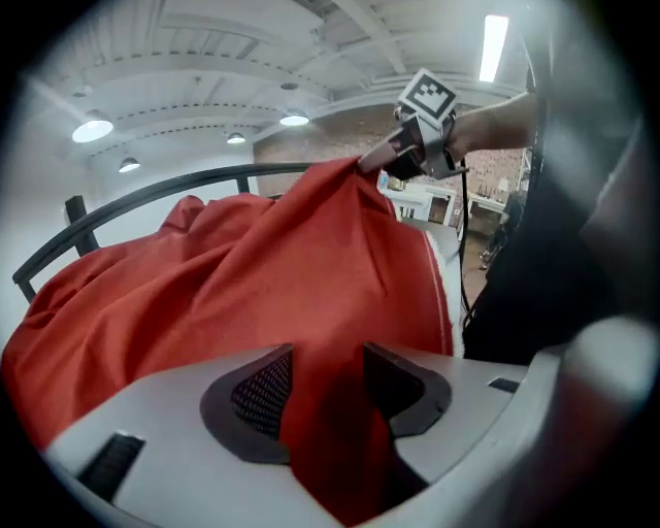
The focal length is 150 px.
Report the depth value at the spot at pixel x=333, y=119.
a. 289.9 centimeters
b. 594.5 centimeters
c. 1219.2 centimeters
a.
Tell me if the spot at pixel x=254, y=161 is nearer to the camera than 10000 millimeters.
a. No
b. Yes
b.
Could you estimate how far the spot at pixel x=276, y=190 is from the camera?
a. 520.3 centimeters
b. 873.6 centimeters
a.
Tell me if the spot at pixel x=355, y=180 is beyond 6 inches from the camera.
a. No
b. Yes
b.
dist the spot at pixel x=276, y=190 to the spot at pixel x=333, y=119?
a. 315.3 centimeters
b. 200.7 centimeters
a.
